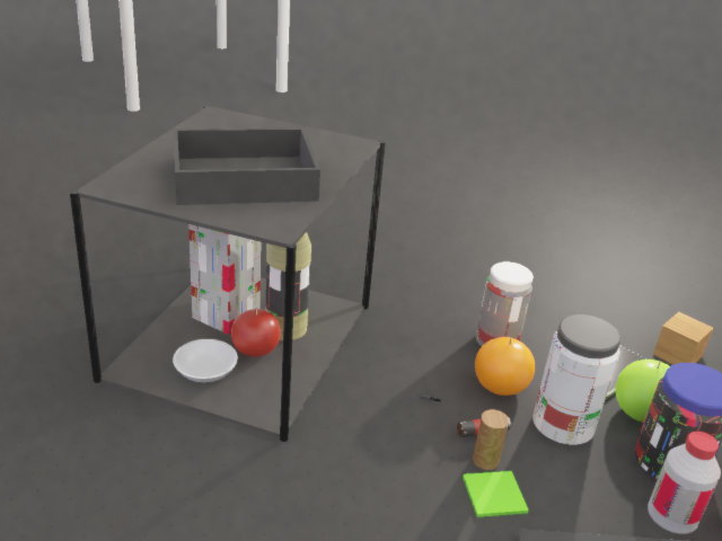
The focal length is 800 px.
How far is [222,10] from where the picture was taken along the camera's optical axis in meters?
2.21

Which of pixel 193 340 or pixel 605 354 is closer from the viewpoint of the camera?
pixel 605 354

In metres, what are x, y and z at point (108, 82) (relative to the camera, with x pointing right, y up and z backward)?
(-0.624, 0.464, -1.958)

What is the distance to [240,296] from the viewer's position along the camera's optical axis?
111.3cm

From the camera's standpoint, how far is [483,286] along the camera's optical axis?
1.29 metres

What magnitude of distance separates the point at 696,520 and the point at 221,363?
1.973ft

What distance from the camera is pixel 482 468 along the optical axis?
0.95 meters

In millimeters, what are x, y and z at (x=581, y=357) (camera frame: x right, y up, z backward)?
(255, -101, -925)

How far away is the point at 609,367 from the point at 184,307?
602 millimetres

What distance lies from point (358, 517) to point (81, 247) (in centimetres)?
43.9

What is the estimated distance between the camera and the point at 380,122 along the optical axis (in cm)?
187.4

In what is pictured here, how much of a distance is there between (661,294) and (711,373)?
40.0 centimetres

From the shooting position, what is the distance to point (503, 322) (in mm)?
1107

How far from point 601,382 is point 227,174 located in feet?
1.63

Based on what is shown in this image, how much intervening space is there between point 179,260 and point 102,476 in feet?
1.53

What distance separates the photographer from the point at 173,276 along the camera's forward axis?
4.086 ft

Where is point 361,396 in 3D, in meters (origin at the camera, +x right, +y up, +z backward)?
(0.001, -0.165, -1.041)

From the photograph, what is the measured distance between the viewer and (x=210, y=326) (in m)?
1.14

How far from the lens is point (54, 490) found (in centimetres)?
86.6
